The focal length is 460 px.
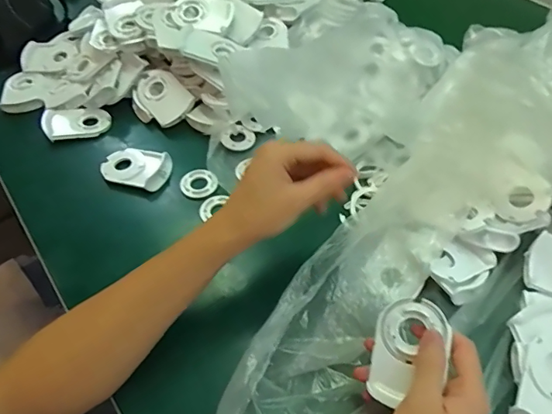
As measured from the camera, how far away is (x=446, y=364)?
0.339 m

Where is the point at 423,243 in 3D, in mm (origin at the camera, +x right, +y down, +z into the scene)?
(143, 35, 447)

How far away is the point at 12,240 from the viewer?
4.914 feet

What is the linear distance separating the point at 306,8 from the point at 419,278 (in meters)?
0.453

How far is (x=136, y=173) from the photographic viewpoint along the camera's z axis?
568 mm

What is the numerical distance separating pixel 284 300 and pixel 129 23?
0.470 m

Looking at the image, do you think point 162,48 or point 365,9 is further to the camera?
point 365,9

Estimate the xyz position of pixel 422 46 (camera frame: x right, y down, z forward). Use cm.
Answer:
(19.8, -21.6, 62.3)

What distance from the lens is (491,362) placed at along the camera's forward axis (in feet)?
1.343

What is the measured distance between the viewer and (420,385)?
33.5 centimetres

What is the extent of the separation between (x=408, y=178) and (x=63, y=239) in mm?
380

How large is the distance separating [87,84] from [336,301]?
0.485 m

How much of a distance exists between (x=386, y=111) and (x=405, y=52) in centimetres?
9.6

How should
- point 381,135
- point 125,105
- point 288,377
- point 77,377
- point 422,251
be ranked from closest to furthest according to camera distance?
point 77,377, point 288,377, point 422,251, point 381,135, point 125,105

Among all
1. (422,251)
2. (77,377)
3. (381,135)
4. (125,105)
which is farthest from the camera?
(125,105)

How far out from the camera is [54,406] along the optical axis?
0.354m

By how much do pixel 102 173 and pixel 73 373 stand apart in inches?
10.97

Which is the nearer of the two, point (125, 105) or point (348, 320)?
point (348, 320)

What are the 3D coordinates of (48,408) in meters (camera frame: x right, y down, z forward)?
(-0.173, 0.154, 0.352)

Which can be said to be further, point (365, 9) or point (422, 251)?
point (365, 9)

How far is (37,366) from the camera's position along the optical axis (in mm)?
361

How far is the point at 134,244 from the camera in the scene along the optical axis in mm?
524

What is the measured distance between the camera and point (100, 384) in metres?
0.368
